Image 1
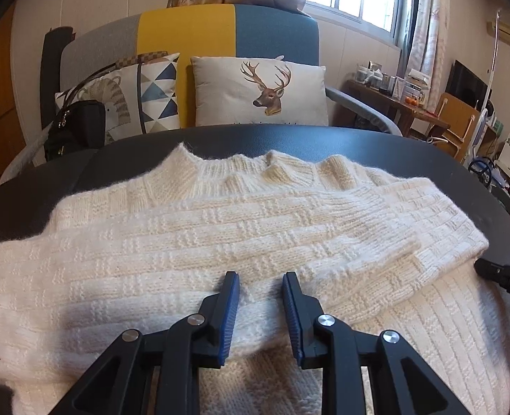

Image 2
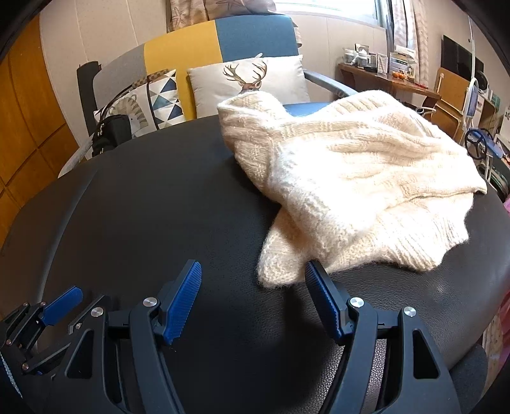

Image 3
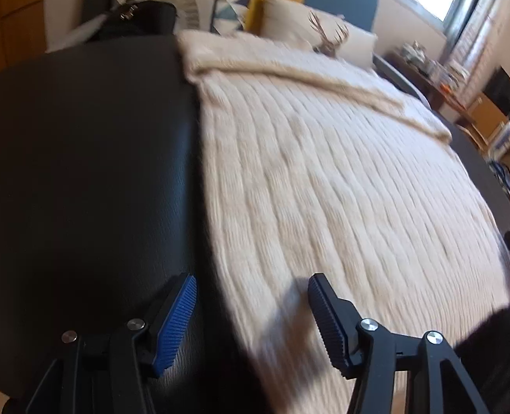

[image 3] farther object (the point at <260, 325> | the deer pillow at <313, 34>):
the deer pillow at <313, 34>
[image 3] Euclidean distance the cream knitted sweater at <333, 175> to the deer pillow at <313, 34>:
0.809 m
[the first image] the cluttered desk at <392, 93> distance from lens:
0.903 m
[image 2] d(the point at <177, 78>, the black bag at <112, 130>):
0.376 m
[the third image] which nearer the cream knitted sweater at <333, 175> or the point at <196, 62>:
the cream knitted sweater at <333, 175>
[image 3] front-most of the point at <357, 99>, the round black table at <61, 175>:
the round black table at <61, 175>
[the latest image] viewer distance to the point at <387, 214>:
0.174 m
